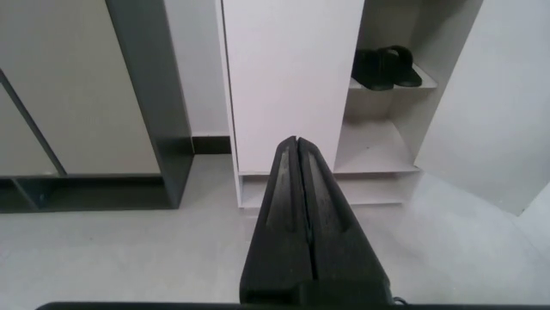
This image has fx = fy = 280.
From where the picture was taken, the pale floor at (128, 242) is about 69.8 cm away.
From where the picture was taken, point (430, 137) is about 66.6 cm away.
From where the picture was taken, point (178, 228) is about 73.3 cm away.
